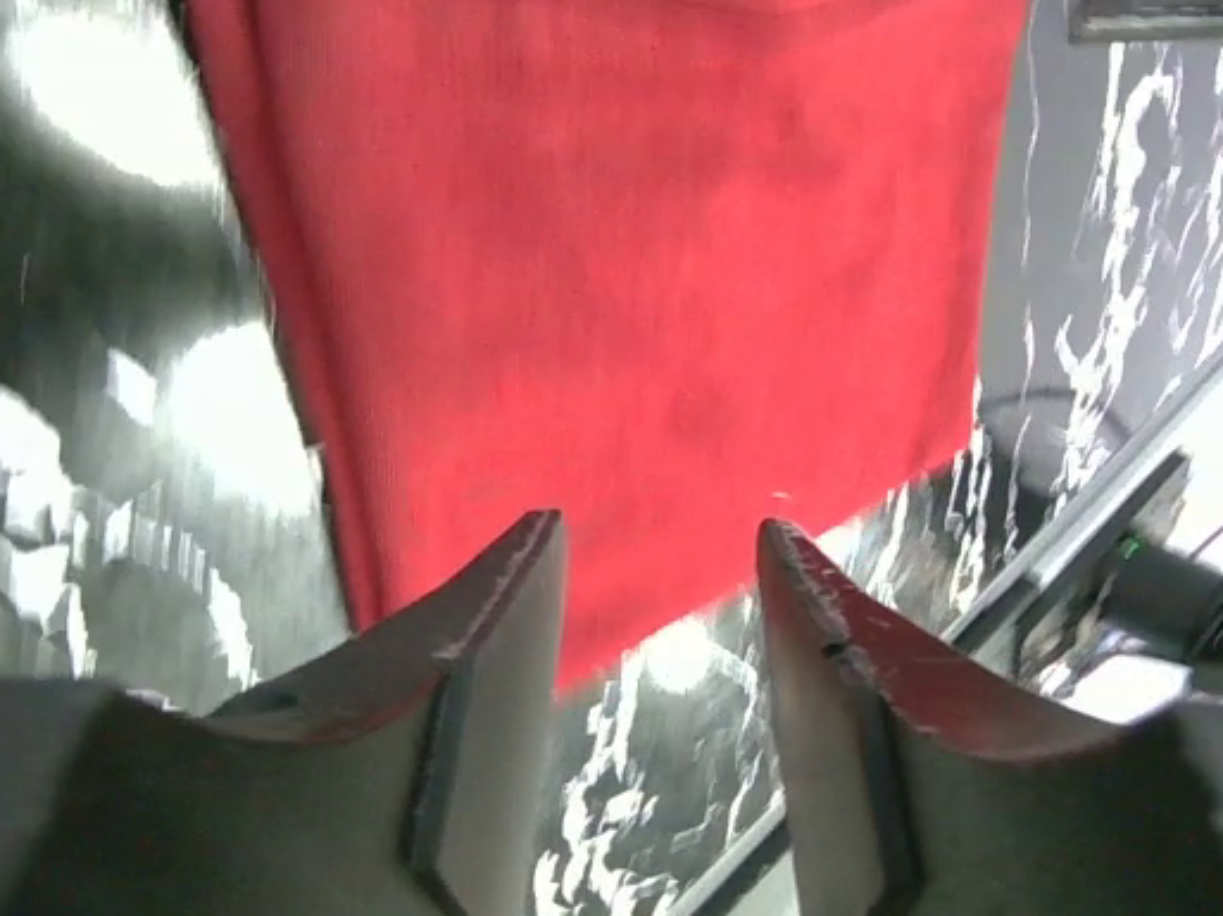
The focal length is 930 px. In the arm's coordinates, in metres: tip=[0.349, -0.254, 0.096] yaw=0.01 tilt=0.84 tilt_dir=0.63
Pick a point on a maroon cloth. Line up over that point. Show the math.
Maroon cloth: at (612, 143)
Where the gripper would land: (435, 406)
Error right in the picture: about 0.051 m
Error up in the picture: about 0.049 m
Picture right, in the arm's axes = (cos(yaw), sin(yaw)) = (cos(0.01), sin(0.01)) = (1.000, 0.010)
Picture up, in the arm's axes = (-sin(yaw), cos(yaw)) = (-0.010, 1.000)
Move = error right * picture right + error up * picture up = 0.051 * (1.000, 0.010) + 0.049 * (-0.010, 1.000) = (0.051, 0.050) m
Goal = tip + move = (0.349, -0.254) + (0.051, 0.050) = (0.400, -0.204) m
Length of the move = sqrt(0.051^2 + 0.050^2) = 0.071 m
Lined up before the move (within 0.02 m)? 0.071 >= 0.02, so no
